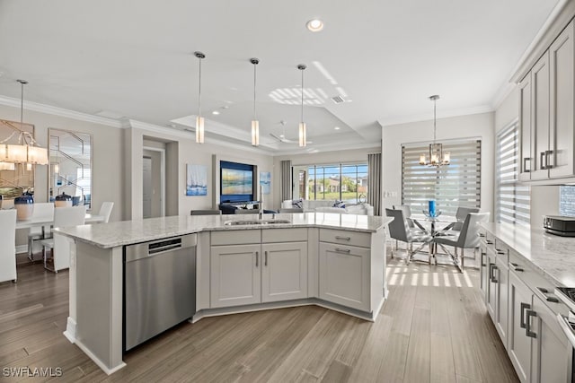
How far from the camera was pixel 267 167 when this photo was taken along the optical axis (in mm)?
9609

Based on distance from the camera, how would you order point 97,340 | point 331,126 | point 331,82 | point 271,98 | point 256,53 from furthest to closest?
point 331,126 > point 271,98 > point 331,82 > point 256,53 > point 97,340

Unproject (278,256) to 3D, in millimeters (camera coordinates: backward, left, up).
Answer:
(-2443, 88, -612)

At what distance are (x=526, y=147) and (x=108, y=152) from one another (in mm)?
6551

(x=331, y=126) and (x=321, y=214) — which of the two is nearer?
(x=321, y=214)

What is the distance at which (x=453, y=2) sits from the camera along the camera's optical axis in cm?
205

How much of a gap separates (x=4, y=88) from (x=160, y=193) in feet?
11.4

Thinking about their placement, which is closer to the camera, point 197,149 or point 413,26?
point 413,26

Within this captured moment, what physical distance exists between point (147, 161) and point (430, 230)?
6817 mm

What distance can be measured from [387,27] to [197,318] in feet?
10.2

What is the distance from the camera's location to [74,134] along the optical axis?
4.92 metres

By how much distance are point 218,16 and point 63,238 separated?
3555mm

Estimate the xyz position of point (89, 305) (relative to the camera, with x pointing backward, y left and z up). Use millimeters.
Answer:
(-1792, 1355, -781)

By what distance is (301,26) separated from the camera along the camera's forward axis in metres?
2.35

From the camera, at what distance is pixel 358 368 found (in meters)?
1.70

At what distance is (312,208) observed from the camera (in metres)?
8.97

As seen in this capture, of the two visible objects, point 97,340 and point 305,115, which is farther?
point 305,115

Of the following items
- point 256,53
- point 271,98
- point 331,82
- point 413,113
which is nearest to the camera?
point 256,53

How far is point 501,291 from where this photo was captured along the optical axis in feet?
5.79

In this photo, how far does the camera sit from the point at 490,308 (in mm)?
2100

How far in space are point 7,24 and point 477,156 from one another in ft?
21.2

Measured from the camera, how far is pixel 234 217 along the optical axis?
2934mm

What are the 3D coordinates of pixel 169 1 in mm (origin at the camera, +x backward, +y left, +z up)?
(-2062, 930, 1500)
